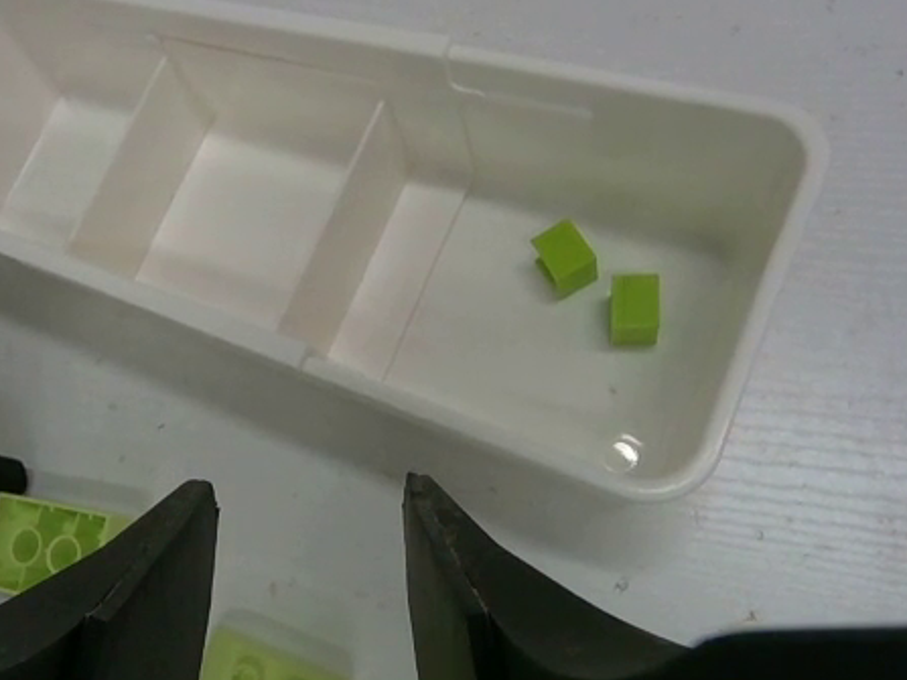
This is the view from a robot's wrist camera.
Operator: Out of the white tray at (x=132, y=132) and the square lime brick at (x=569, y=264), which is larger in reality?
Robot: the white tray
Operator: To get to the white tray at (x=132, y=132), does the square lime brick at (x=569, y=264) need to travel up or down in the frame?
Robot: up
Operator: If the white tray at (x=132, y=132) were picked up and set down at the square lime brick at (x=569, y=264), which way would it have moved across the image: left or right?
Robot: right
